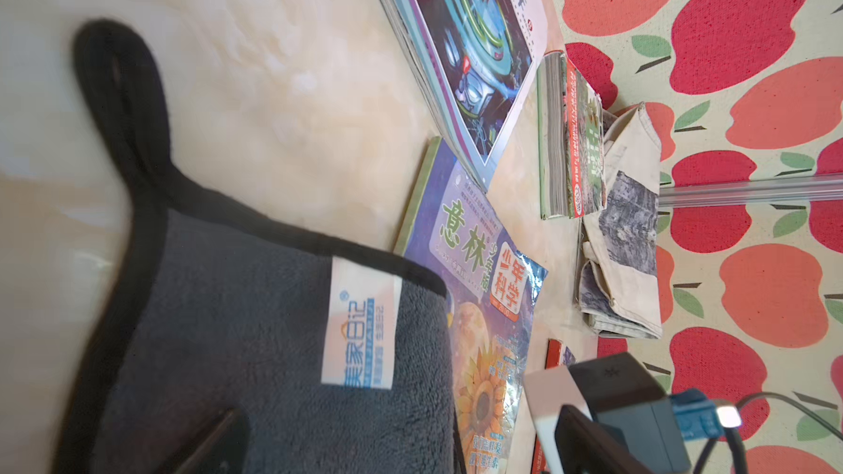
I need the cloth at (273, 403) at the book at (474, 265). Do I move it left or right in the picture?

right

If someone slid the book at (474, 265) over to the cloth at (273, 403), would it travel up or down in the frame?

down

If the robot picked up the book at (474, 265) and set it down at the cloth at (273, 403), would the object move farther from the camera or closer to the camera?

closer

